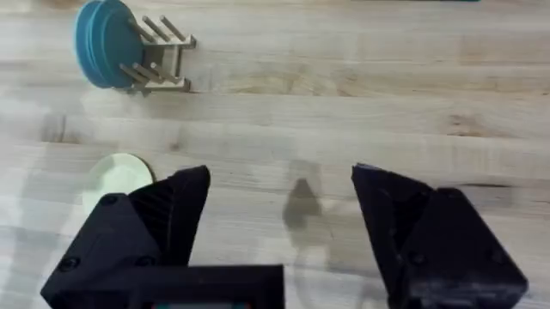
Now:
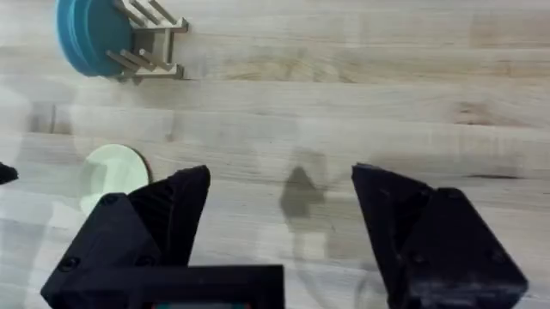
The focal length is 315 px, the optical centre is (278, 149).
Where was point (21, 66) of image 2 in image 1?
[35, 79]
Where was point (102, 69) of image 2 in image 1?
[115, 81]
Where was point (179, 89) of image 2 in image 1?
[185, 102]
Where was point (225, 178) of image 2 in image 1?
[228, 186]
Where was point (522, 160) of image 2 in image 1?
[512, 169]
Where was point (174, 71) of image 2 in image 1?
[181, 84]
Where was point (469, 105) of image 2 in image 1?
[461, 117]
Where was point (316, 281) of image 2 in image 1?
[316, 288]
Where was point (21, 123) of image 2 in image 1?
[34, 132]
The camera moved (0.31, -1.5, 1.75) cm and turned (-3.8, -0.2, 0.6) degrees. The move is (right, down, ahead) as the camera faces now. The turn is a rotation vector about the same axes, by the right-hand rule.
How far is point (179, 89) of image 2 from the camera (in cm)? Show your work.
Match in image 1: (185, 102)
Lens distortion: small
Without the rotation = (185, 102) rotated by (3.8, 0.2, -0.6) degrees = (184, 81)
Parallax in y = 81 - 89 = -8 px, too small to triangulate
Estimated depth ≈ 44.5 cm
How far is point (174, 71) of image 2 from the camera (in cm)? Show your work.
Match in image 1: (181, 84)
Lens distortion: small
Without the rotation = (181, 84) rotated by (3.8, 0.2, -0.6) degrees = (180, 63)
Parallax in y = 63 - 71 = -8 px, too small to triangulate
Estimated depth ≈ 43.1 cm
